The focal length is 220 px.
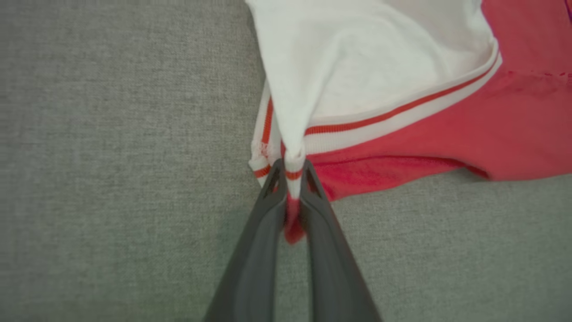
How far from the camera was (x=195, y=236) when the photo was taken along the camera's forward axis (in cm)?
9.3

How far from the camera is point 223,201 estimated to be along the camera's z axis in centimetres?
9.8

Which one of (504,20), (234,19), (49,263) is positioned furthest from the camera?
(504,20)

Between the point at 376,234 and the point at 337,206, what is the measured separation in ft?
0.081

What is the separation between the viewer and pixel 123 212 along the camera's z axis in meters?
0.089

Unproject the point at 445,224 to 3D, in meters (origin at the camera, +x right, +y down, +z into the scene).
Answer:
(0.089, 0.040, 0.119)

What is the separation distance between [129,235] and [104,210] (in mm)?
15

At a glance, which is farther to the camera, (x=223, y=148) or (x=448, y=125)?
(x=448, y=125)

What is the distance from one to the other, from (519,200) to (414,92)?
101 mm

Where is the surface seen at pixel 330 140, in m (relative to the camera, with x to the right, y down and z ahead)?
(0.024, -0.007, 0.113)

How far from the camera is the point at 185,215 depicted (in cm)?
9.4

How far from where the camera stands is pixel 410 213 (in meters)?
0.116

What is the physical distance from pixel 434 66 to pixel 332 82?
0.070m

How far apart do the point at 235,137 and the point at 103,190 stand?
0.195 feet

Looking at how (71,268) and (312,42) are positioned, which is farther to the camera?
(312,42)

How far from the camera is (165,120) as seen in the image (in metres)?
0.099

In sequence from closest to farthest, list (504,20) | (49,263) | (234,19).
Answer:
1. (49,263)
2. (234,19)
3. (504,20)

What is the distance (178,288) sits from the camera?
0.292 feet

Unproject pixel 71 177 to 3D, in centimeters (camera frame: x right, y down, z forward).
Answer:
(-8.9, 1.0, 8.7)

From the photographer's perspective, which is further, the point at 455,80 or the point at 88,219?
the point at 455,80

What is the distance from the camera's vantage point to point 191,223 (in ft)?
0.307

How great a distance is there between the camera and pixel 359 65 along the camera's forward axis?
12.5 cm

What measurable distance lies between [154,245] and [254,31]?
0.115m
